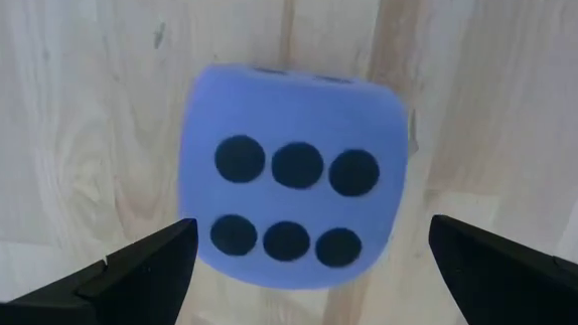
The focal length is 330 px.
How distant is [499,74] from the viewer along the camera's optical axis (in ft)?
0.551

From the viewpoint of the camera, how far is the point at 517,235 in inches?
7.93

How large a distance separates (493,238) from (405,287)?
14.6cm

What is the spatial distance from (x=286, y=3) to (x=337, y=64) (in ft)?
0.125

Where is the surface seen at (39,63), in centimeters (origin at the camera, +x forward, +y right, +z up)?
(16.4, -12.8, 5.1)

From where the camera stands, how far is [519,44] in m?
0.163

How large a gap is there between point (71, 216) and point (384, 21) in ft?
0.686

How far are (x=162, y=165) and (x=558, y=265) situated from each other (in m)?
0.174

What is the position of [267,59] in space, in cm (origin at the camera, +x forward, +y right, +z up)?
(16.4, -1.1, 5.1)

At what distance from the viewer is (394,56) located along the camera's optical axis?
6.47 inches

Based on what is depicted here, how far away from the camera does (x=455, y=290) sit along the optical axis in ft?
0.306

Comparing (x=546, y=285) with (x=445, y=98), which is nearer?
(x=546, y=285)

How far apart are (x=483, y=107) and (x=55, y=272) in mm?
280

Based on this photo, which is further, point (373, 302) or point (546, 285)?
point (373, 302)

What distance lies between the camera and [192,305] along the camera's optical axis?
0.719 ft

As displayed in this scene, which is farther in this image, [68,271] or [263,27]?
[68,271]

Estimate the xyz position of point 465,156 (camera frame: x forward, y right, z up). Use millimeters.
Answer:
(183, 98, 3)

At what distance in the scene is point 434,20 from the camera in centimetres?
15.9

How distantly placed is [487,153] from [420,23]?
0.267 ft

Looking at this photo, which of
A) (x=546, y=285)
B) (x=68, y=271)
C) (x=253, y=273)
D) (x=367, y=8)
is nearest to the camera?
(x=546, y=285)

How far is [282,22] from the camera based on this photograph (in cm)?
15.9

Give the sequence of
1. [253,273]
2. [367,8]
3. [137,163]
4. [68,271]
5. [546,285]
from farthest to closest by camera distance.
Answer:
1. [68,271]
2. [137,163]
3. [367,8]
4. [253,273]
5. [546,285]

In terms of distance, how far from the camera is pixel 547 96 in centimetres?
17.2
